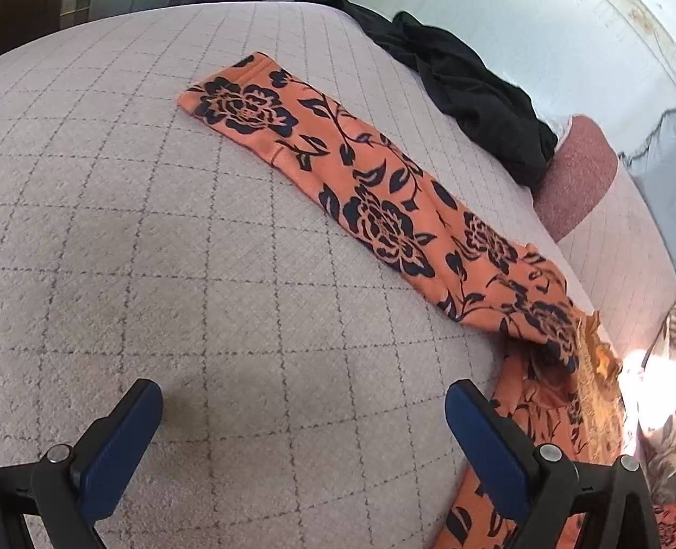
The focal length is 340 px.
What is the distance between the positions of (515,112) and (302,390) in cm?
50.5

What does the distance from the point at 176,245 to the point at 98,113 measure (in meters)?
0.114

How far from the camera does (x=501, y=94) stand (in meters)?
0.413

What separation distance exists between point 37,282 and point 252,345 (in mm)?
101

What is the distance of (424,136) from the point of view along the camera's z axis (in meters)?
0.358

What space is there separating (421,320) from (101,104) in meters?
0.251

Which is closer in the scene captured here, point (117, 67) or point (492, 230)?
point (117, 67)

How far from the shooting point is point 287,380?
0.458 ft

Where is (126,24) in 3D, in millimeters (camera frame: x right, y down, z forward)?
(-202, -257, 213)

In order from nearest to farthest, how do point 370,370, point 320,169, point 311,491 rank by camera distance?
point 311,491, point 370,370, point 320,169

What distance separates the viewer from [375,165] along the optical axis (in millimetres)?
249

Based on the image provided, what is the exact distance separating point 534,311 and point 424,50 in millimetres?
460

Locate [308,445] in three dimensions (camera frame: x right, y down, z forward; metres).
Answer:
(-0.011, 0.073, 0.129)

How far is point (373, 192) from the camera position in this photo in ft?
0.773

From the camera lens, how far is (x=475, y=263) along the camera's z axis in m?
0.256

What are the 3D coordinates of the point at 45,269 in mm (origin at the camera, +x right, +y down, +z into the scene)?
(-123, -3, 101)

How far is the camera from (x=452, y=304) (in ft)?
0.681

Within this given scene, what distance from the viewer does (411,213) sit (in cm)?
24.4

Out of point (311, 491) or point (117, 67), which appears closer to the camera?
point (311, 491)

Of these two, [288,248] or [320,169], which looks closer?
[288,248]

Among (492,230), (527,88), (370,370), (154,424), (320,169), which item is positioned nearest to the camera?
(154,424)

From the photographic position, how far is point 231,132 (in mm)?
192

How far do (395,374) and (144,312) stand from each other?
0.128 metres
